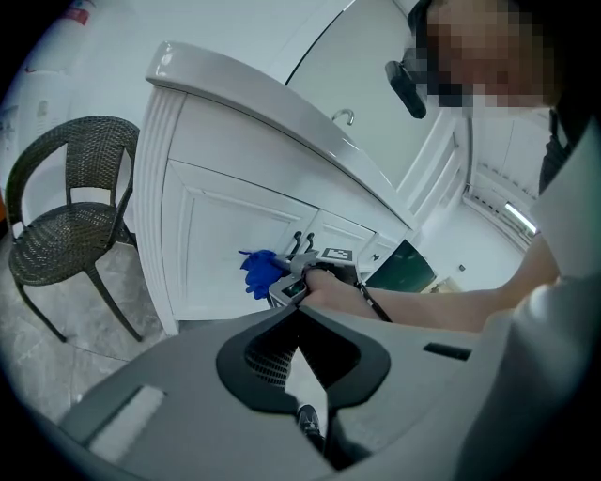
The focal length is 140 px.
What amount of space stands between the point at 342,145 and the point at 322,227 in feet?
0.66

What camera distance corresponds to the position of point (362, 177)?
0.896ft

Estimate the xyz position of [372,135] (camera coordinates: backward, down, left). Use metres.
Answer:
(-0.899, -0.810, -0.566)

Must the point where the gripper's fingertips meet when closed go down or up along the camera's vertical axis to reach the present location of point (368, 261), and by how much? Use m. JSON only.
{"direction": "down", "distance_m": 0.056}

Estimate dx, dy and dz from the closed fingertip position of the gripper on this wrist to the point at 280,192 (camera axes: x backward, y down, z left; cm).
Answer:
(-14.1, -13.9, 4.4)

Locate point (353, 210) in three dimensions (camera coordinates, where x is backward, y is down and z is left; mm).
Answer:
(-365, -75, -144)

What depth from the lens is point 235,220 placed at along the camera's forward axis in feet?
0.82

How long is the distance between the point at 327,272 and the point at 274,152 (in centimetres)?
21.1

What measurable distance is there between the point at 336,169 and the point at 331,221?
132 mm

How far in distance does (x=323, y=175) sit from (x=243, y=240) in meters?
0.21

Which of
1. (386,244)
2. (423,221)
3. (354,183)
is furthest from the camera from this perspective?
(423,221)

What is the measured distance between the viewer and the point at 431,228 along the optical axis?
2388 mm

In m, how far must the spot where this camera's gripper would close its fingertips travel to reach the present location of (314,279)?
0.11

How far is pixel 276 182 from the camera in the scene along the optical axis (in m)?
0.24

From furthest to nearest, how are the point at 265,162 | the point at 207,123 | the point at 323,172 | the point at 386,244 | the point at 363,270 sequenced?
the point at 363,270
the point at 386,244
the point at 323,172
the point at 265,162
the point at 207,123

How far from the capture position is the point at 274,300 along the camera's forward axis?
203 mm

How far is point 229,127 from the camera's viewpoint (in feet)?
0.50

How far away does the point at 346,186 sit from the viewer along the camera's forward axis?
0.30m

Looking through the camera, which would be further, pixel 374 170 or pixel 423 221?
pixel 423 221

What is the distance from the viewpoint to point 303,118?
0.527 ft

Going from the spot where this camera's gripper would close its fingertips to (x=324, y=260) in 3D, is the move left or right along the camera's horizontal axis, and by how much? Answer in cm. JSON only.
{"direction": "right", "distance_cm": 3.1}

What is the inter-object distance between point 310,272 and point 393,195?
34.9cm

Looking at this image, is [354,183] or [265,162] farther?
[354,183]

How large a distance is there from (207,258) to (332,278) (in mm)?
260

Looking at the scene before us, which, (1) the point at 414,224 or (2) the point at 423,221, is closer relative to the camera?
(1) the point at 414,224

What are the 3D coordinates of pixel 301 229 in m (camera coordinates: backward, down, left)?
(-0.336, -0.021, -0.004)

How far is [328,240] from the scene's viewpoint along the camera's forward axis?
40.5cm
